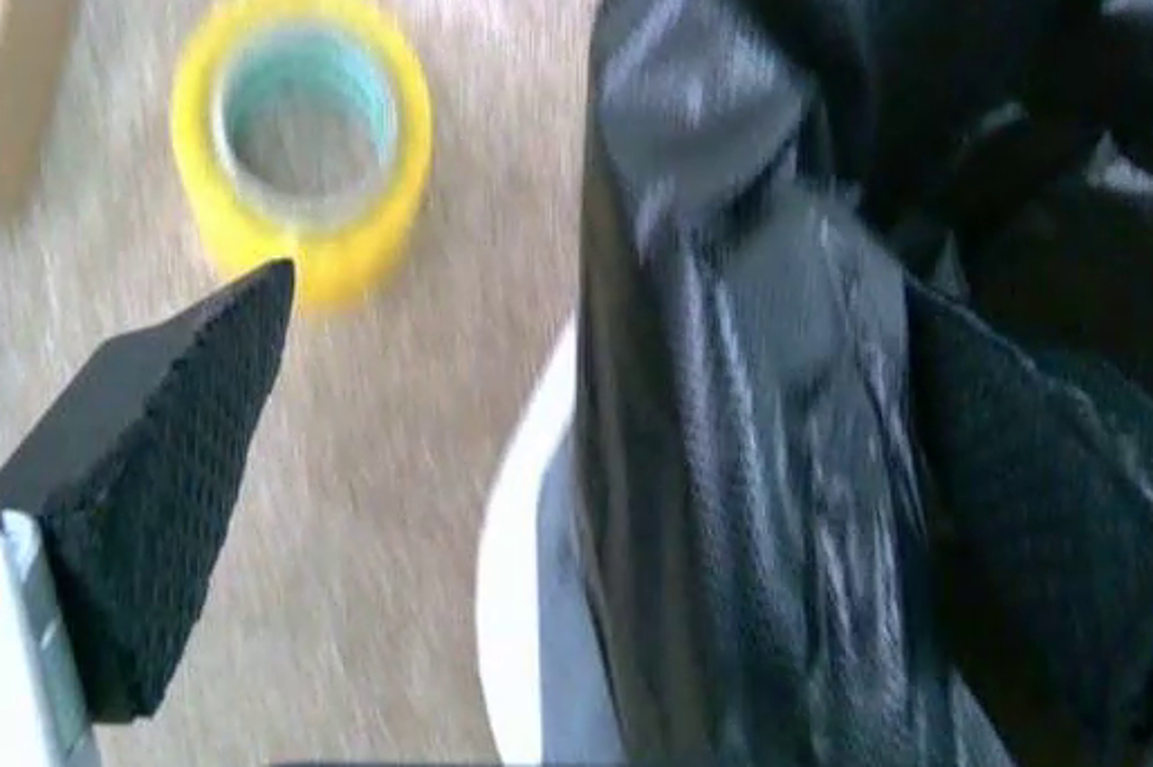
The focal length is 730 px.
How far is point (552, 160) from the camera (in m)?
0.42
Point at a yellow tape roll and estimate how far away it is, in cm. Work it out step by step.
Pixel: (346, 259)
Edge pixels: (173, 143), (431, 143)
Apparent span = 431 − 173 = 258 px
Real span ≈ 11.7 cm
Distance from the camera = focal length × real span / apparent span = 730 × 11.7 / 258 = 33.1 cm
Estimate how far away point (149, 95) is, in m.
0.37
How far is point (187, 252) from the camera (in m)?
0.35
